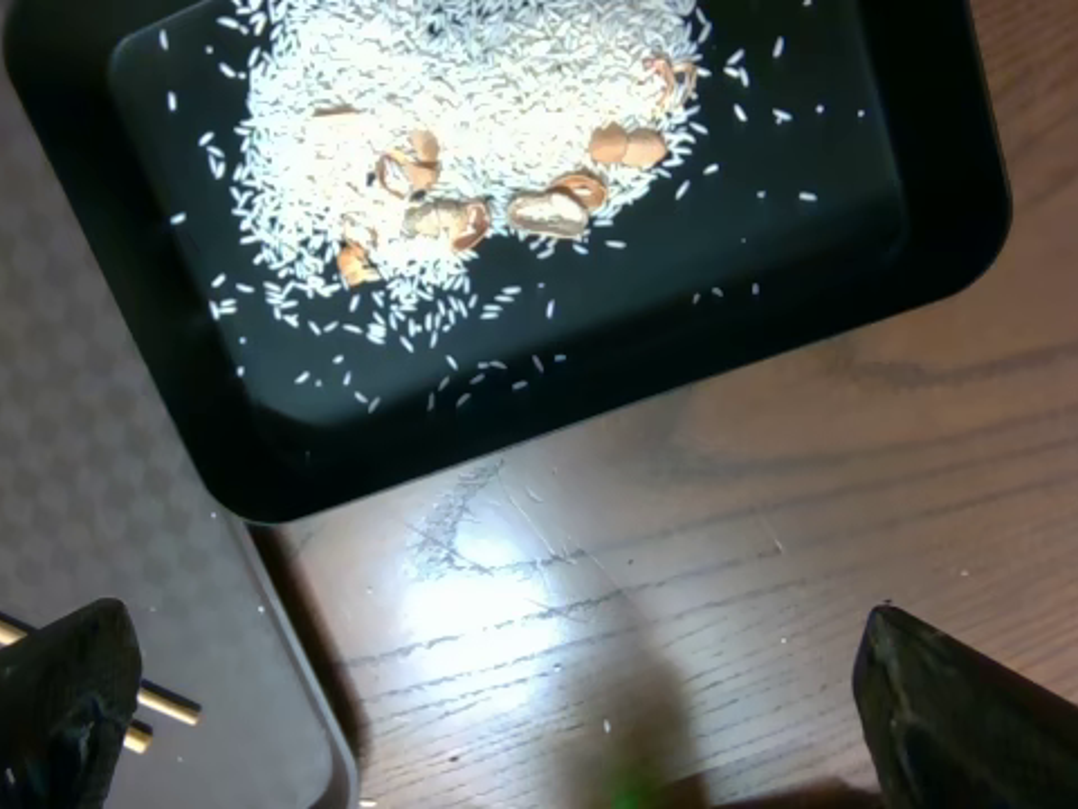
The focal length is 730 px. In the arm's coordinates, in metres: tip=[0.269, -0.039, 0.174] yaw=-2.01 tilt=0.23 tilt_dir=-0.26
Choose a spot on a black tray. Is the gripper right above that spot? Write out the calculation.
Black tray: pixel (796, 268)
Spot straight below the gripper: (510, 399)
Offset right in the picture ≈ 0.101 m
Offset up in the picture ≈ 0.049 m
Picture right, in the arm's axes = (cos(yaw), sin(yaw)) = (cos(-2.01), sin(-2.01)) = (-0.425, -0.905)
Picture up, in the arm's axes = (-sin(yaw), cos(yaw)) = (0.905, -0.425)
Move = offset right × picture right + offset up × picture up = 0.101 × (-0.425, -0.905) + 0.049 × (0.905, -0.425) = (0.001, -0.112) m
Goal = tip + move = (0.269, -0.039) + (0.001, -0.112) = (0.270, -0.151) m
Distance to move = √(0.001² + (-0.112)²) = 0.112 m
Lined up (within 0.02 m)? 0.112 ≥ 0.02, so no
